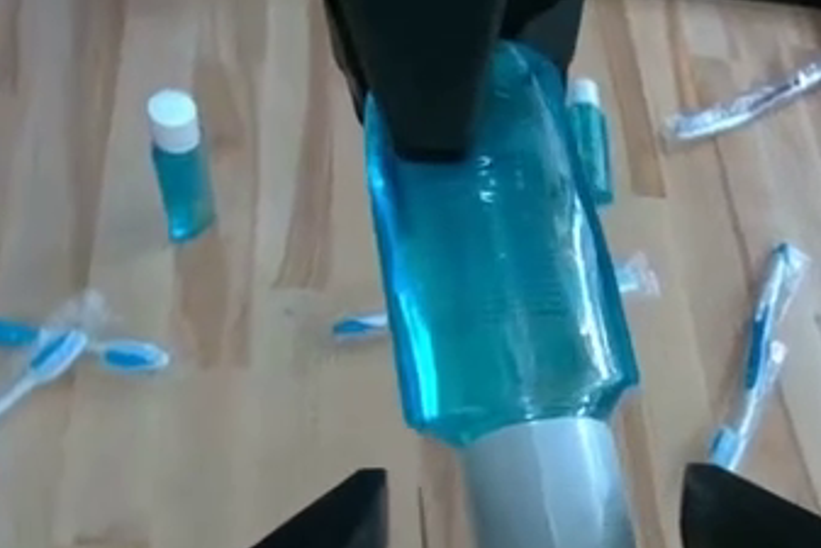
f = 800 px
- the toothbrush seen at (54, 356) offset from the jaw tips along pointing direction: 27.4 centimeters
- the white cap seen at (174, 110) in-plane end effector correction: Left 15.6 centimeters, up 4.0 centimeters
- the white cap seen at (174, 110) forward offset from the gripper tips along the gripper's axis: 30.4 centimeters
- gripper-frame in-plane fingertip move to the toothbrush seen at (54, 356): Left 22.0 centimeters, down 7.5 centimeters
